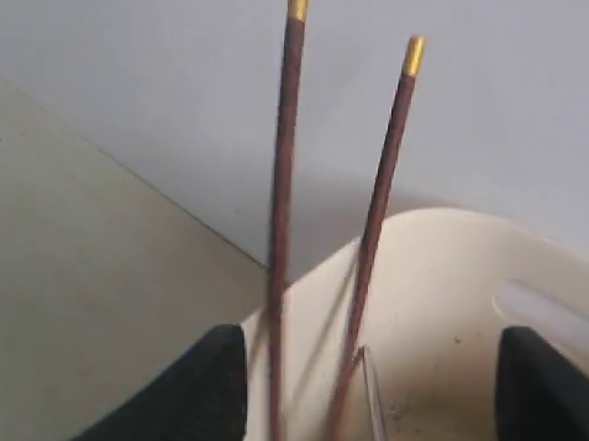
Which way would a fan aimed from the knife @ (378, 435) at the dark chopsticks @ (283, 176) push the air, right or left as seen by the camera? Left
If the gripper needs to reach the dark chopsticks @ (283, 176), does it go left or right from the camera's viewpoint? Left
To get the bin @ (471, 287) out of the picture by the longest sideways route, do I slide it right or left? Left
Which side of the bin @ (471, 287) would you tap to send it toward the middle of the picture, left or right? Right
